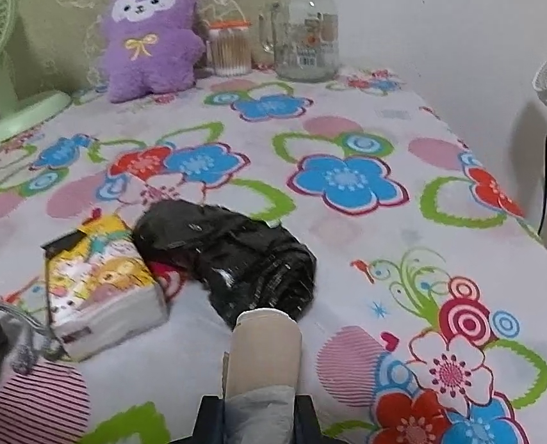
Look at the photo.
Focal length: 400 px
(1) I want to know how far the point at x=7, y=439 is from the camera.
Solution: Around 12.1 centimeters.
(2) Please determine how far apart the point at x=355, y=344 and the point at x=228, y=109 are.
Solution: Around 31.6 centimeters.
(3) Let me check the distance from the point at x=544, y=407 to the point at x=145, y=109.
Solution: Around 46.7 centimeters.
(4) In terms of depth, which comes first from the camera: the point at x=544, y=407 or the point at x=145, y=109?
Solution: The point at x=544, y=407.
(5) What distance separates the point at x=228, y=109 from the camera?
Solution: Around 40.9 centimeters.
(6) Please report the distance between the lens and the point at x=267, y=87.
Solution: Around 47.5 centimeters.
